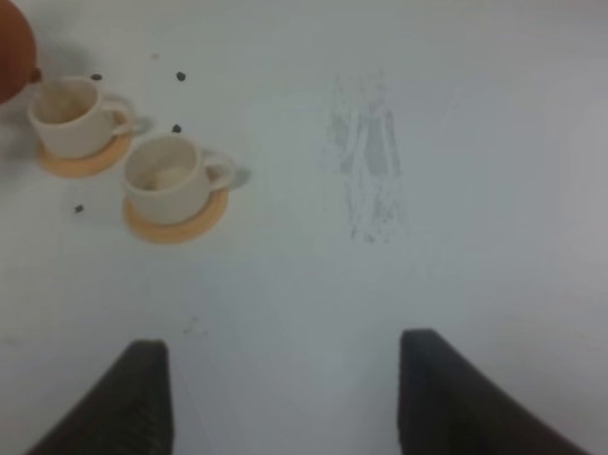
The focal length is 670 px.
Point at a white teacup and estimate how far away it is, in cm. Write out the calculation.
Location: (167, 170)
Edge pixels: (144, 141), (203, 207)
Apparent size = √((203 - 144)² + (207 - 141)²) = 89 px
Physical size ≈ 6.2 cm
Depth = focal length × physical size / apparent size = 670 × 6.2 / 89 = 46.7 cm
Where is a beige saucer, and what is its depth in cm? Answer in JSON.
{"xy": [82, 167], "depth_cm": 49.7}
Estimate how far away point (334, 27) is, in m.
0.577
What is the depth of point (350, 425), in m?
0.351
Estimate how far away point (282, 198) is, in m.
0.459
